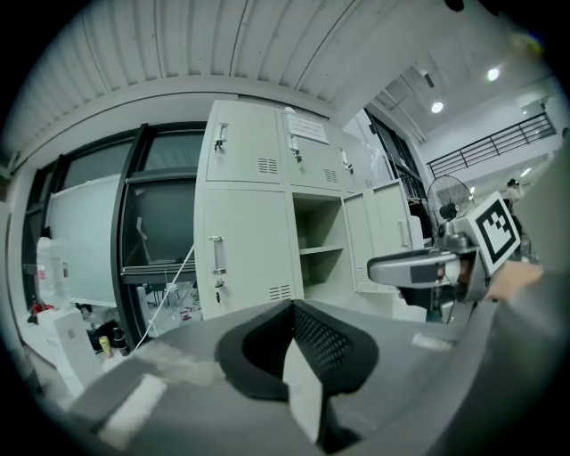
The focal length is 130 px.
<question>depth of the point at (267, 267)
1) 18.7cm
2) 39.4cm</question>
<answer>2</answer>
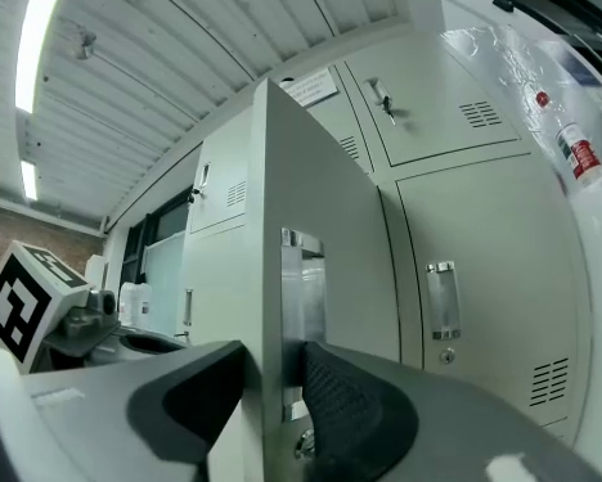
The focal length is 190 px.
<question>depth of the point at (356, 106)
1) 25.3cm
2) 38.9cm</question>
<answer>2</answer>
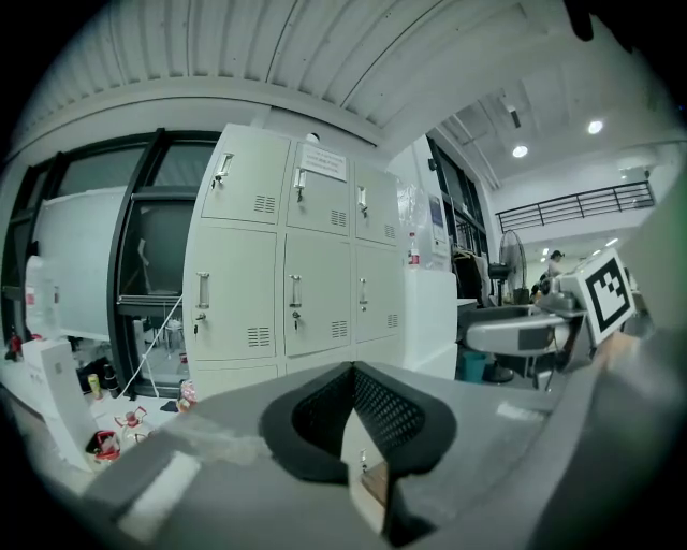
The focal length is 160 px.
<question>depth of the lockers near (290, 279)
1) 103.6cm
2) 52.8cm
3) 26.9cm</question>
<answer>2</answer>
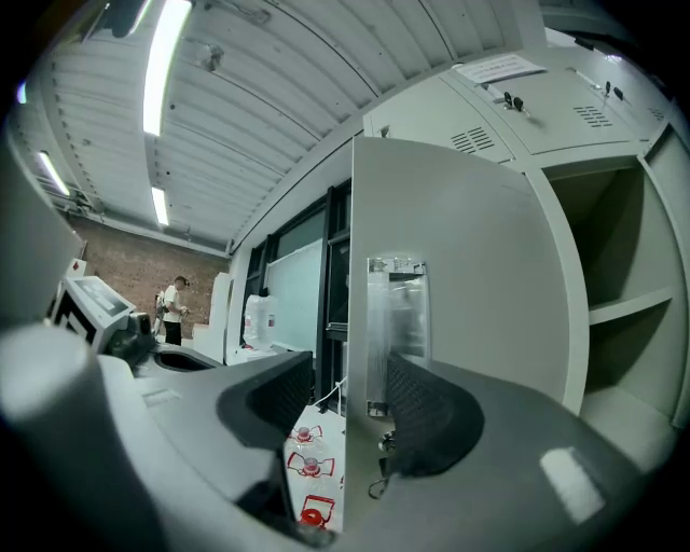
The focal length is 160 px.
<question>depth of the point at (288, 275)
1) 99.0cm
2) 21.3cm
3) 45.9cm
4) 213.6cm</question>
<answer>4</answer>
